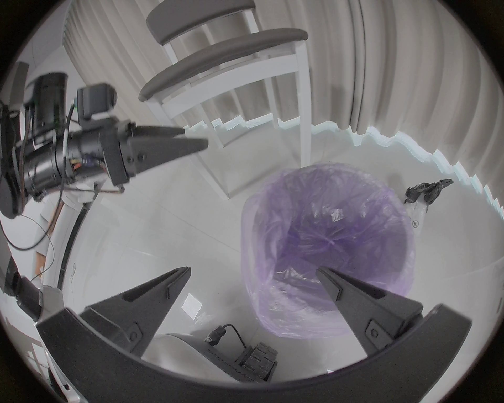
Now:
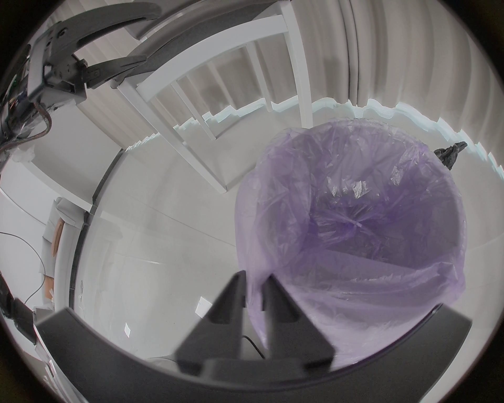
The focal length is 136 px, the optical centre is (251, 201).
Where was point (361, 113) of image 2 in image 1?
[359, 140]
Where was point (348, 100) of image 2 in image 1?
[349, 126]
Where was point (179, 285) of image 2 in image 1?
hidden
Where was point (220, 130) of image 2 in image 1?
[228, 139]
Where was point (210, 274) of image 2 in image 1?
[206, 270]
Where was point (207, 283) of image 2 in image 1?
[203, 277]
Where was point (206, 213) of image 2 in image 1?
[208, 216]
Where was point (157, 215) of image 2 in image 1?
[161, 211]
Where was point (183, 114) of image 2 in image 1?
[195, 117]
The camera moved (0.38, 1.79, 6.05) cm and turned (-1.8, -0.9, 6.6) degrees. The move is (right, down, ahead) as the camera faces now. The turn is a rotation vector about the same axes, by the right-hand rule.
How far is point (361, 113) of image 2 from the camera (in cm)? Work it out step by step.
Match in image 1: (359, 140)
Lens distortion: too large to triangulate
Depth by eye ≈ 43.0 cm
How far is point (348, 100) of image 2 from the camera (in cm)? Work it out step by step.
Match in image 1: (349, 126)
Lens distortion: too large to triangulate
Depth by eye ≈ 42.8 cm
